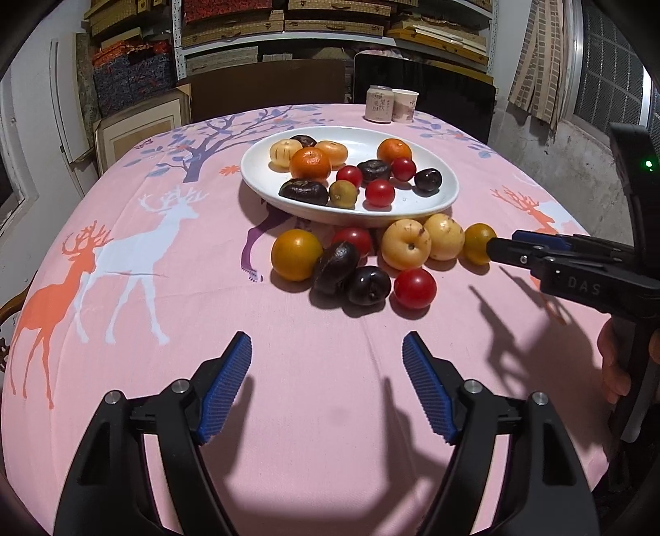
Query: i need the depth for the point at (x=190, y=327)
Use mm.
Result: I'd say 156 mm.
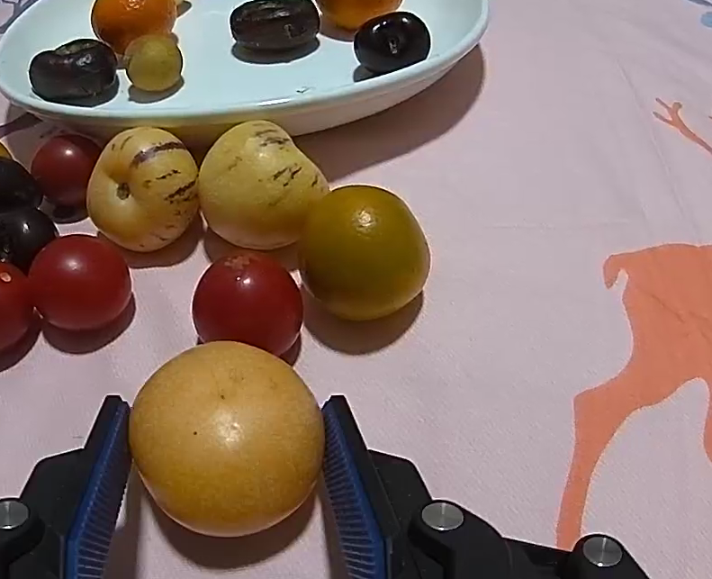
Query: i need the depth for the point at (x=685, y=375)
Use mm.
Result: I'd say 148 mm.
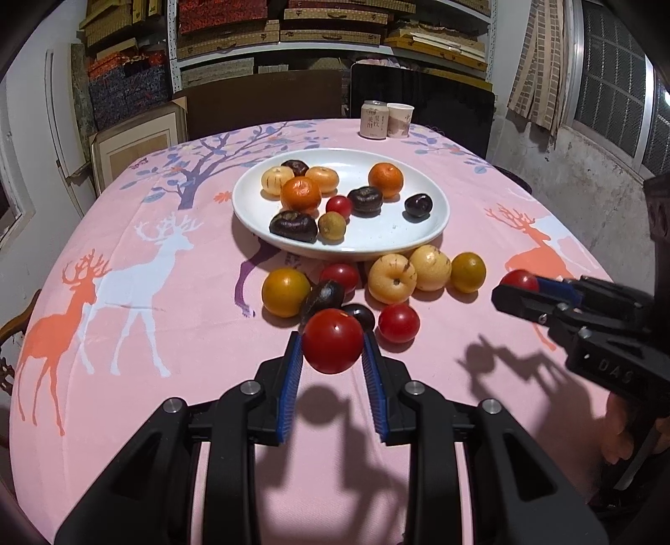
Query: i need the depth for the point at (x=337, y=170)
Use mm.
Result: I'd say 367 mm.
